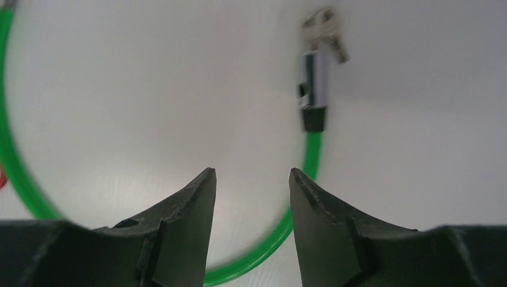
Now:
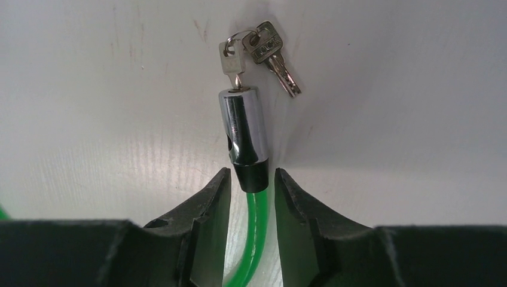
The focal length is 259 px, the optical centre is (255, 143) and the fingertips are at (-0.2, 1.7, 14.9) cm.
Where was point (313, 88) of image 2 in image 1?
[361, 53]
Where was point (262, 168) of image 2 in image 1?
[323, 111]
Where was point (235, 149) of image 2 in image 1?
[307, 95]
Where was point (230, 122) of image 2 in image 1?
[304, 74]
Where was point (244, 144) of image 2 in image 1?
[312, 91]
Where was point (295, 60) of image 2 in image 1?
[345, 36]
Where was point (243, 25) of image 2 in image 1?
[313, 9]
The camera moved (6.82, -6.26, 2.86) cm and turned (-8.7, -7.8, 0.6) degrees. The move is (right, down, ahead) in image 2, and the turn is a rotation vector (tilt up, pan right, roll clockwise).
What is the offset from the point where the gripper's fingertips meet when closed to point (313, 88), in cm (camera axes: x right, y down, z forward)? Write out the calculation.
Same point in image 1: (361, 53)
Lens distortion: small
Corrected for the turn = (361, 53) rotated by (8.7, 7.8, -0.6) degrees = (413, -4)
Parallax in x = 413 - 313 = 100 px
Pixels from centre = 413 - 255 = 158 px
Depth = (focal length × move right - pixels from centre × move ahead) / parallax = (259 × 6.82 - 158 × 2.86) / 100 = (1766.38 - 451.88) / 100 = 1314.5 / 100 = 13.1 cm
Right of the camera = (x - centre x) × depth / focal length = (313 - 255) × 13.1 / 259 = 2.9 cm
Down from the camera = (y - centre y) × depth / focal length = (88 - 143) × 13.1 / 259 = -2.8 cm
From the fingertips = (right, down, depth) - fingertips = (2.9, -2.8, 13.1) - (-0.2, 1.7, 14.9) = (3.1, -4.5, -1.8) cm
If I closed now, would that point be between the fingertips? no
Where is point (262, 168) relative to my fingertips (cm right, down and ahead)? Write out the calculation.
Same point in image 1: (323, 111)
Lens distortion: small
Corrected for the turn = (323, 111) rotated by (8.7, 7.8, -0.6) degrees = (365, 66)
Parallax in x = 365 - 262 = 103 px
Pixels from centre = 365 - 255 = 110 px
Depth = (focal length × move right - pixels from centre × move ahead) / parallax = (259 × 6.82 - 110 × 2.86) / 103 = (1766.38 - 314.6) / 103 = 1451.78 / 103 = 14.1 cm
Right of the camera = (x - centre x) × depth / focal length = (262 - 255) × 14.1 / 259 = 0.4 cm
Down from the camera = (y - centre y) × depth / focal length = (168 - 143) × 14.1 / 259 = 1.4 cm
From the fingertips = (right, down, depth) - fingertips = (0.4, 1.4, 14.1) - (-0.2, 1.7, 14.9) = (0.6, -0.3, -0.8) cm
If I closed now, would that point be between the fingertips? yes
